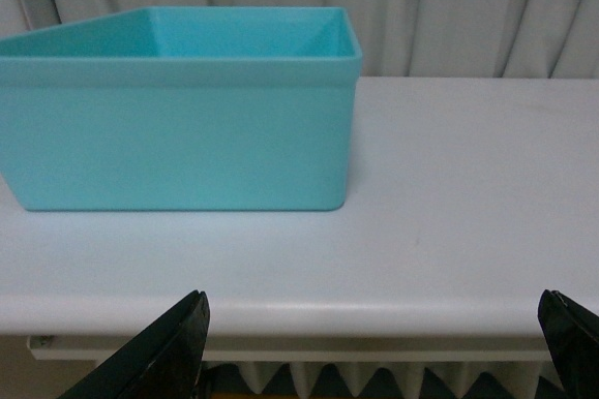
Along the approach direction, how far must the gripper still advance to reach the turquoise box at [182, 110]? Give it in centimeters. Still 18.5 cm.
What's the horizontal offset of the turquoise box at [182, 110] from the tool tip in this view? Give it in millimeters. Best guess: 105 mm left.
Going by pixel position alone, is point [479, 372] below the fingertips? Yes.
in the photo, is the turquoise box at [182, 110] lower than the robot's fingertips No.
